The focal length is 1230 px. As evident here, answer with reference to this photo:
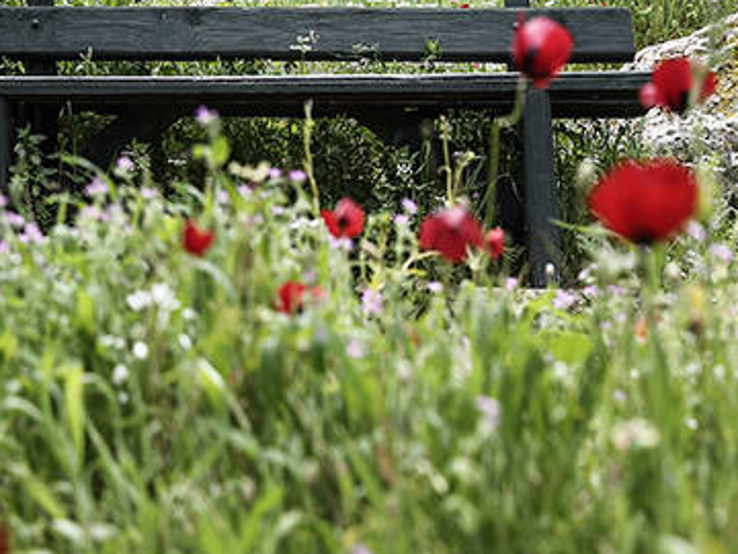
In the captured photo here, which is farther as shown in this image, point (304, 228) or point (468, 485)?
point (304, 228)

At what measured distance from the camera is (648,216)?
48.9 inches

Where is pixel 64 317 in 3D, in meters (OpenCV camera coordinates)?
(-0.42, 0.05, 1.68)

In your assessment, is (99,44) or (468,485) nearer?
(468,485)

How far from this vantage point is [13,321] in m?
1.66

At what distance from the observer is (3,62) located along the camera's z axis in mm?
4486

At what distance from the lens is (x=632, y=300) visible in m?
1.91

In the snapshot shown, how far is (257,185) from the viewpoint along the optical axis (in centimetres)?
216

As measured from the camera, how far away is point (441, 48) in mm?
4470

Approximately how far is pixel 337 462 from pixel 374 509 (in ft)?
0.23

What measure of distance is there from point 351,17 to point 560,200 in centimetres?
103

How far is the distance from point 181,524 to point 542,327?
2.49 feet

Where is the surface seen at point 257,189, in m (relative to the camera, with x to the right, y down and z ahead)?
(-0.18, -0.14, 2.02)

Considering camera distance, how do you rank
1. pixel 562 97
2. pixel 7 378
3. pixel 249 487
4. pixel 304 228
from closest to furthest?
pixel 249 487, pixel 7 378, pixel 304 228, pixel 562 97

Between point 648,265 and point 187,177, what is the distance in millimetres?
3315

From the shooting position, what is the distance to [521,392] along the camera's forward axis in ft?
4.88

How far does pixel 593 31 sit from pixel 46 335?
3.17 metres

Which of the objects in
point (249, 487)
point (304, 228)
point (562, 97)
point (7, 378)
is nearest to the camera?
point (249, 487)

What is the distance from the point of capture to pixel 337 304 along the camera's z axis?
5.78ft

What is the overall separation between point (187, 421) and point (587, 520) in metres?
0.50

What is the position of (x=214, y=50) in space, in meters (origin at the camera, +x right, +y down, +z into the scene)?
(-0.55, -0.81, 4.40)

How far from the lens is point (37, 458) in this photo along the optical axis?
157cm

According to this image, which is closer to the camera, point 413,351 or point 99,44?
point 413,351
